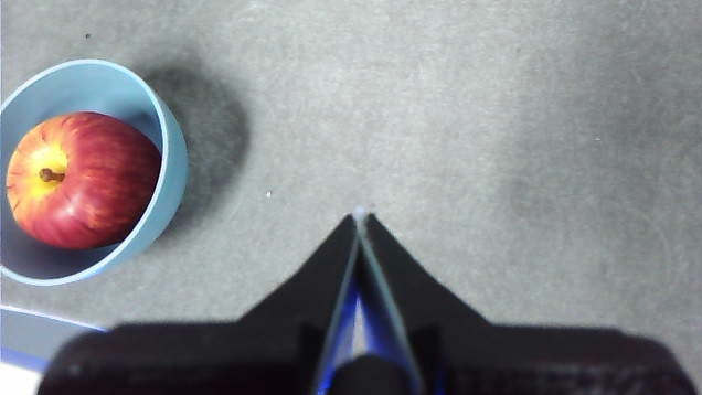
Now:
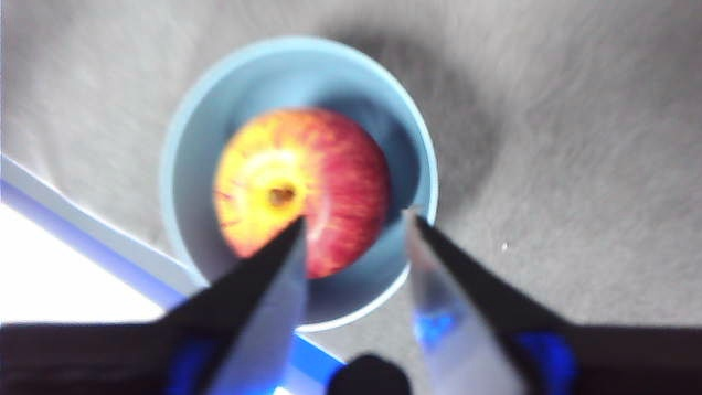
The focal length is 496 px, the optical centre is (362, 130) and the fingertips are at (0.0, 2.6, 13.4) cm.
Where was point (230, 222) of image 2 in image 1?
[14, 206]
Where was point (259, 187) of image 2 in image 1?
[33, 172]
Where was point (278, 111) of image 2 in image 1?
[52, 121]
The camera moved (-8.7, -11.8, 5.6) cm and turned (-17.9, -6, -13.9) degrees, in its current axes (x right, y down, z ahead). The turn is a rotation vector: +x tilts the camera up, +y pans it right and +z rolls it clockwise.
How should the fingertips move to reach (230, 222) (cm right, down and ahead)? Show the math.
Match in image 1: (14, 206)
Lens distortion: small
Corrected for the turn = (14, 206) rotated by (17.9, 6, 13.9) degrees = (89, -26)
Parallax in y = -26 - 222 = -248 px
Pixels from centre = -26 - 130 = -156 px
Depth = (focal length * move down - pixels from centre * move ahead) / parallax = (496 * (-11.8) - (-156) * 5.6) / (-248) = (-5852.8 - (-873.6)) / (-248) = -4979.2 / (-248) = 20.1 cm
Right of the camera = (x - centre x) * depth / focal length = (230 - 362) * 20.1 / 496 = -5.3 cm
Down from the camera = (y - centre y) * depth / focal length = (222 - 130) * 20.1 / 496 = 3.7 cm
From the fingertips = (right, down, depth) - fingertips = (-5.3, 3.7, 20.1) - (0.0, 2.6, 13.4) = (-5.3, 1.1, 6.7) cm
If I closed now, would that point be between the fingertips? no
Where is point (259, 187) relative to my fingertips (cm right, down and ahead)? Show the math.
Match in image 1: (33, 172)
Lens distortion: small
Corrected for the turn = (33, 172) rotated by (17.9, 6, 13.9) degrees = (108, -56)
Parallax in y = -56 - 187 = -243 px
Pixels from centre = -56 - 130 = -186 px
Depth = (focal length * move down - pixels from centre * move ahead) / parallax = (496 * (-11.8) - (-186) * 5.6) / (-243) = (-5852.8 - (-1041.6)) / (-243) = -4811.2 / (-243) = 19.8 cm
Right of the camera = (x - centre x) * depth / focal length = (259 - 362) * 19.8 / 496 = -4.1 cm
Down from the camera = (y - centre y) * depth / focal length = (187 - 130) * 19.8 / 496 = 2.3 cm
From the fingertips = (right, down, depth) - fingertips = (-4.1, 2.3, 19.8) - (0.0, 2.6, 13.4) = (-4.1, -0.3, 6.4) cm
If I closed now, would that point be between the fingertips? no
